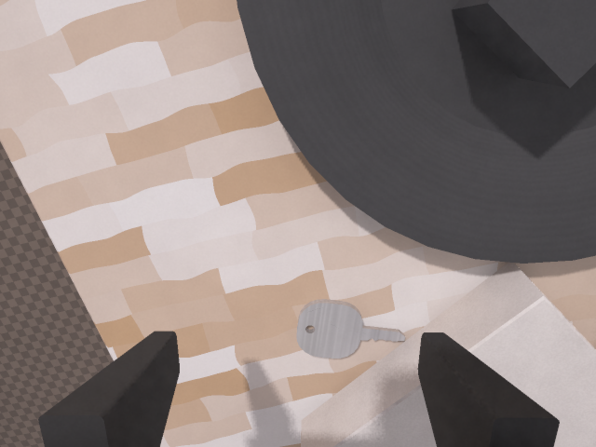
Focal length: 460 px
distance from the spot at pixel (139, 301) to the key at (336, 329) is roughly 84 millimetres
The spot at pixel (139, 301) is at a depth of 195 millimetres.
The real-world distance between the spot at pixel (296, 211) and the spot at pixel (245, 386) is approximately 88 millimetres.
Comparing the spot at pixel (245, 386) and the spot at pixel (44, 348), the more distant object is the spot at pixel (44, 348).
The key at (336, 329) sits 194 millimetres from the camera.
